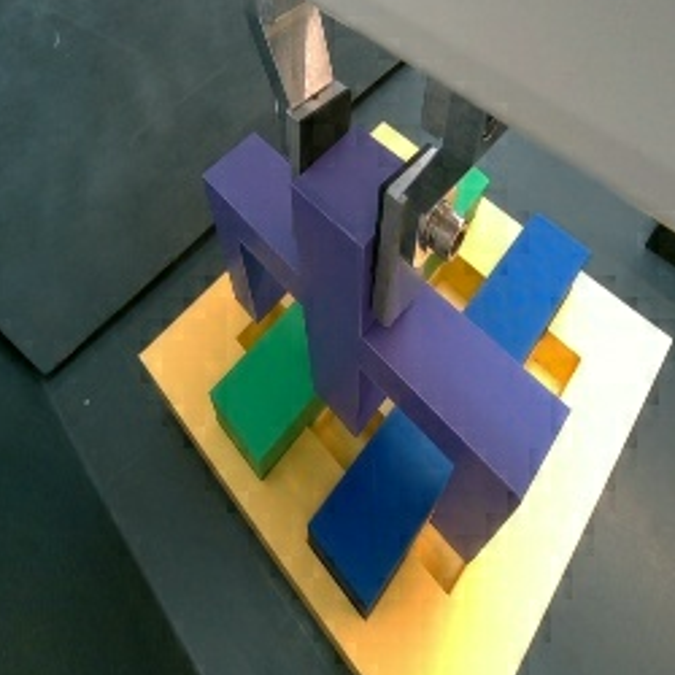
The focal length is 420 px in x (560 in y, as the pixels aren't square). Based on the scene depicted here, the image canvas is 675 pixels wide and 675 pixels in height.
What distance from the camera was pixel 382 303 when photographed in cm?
13.4

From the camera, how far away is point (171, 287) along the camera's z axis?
1.123 ft

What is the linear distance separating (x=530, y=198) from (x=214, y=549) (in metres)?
0.341

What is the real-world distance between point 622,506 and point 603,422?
0.217 feet

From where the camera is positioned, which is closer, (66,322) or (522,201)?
(66,322)

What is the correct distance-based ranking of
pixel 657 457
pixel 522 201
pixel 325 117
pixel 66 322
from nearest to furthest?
pixel 325 117, pixel 657 457, pixel 66 322, pixel 522 201

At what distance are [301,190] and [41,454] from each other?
221mm

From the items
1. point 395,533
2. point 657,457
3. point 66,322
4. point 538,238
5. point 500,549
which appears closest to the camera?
point 395,533

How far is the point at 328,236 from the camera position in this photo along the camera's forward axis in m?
0.131

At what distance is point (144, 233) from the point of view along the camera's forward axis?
12.97 inches

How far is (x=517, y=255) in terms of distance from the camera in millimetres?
250

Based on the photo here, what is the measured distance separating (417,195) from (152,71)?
29.8 centimetres

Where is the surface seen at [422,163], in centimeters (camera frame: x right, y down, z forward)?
(2.2, -3.4, 11.2)

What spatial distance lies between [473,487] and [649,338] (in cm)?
18.8

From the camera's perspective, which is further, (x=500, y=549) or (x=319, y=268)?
(x=500, y=549)

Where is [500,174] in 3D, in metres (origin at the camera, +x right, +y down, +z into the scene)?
(0.153, -0.115, 0.399)

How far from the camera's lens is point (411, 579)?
20.2cm

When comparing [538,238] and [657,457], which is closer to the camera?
[538,238]

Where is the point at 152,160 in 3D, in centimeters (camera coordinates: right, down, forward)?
(-14.6, -10.5, 32.9)

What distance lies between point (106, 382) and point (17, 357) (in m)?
0.066

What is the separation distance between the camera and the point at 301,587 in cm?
20.1

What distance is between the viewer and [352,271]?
0.130m

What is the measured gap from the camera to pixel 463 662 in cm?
18.7
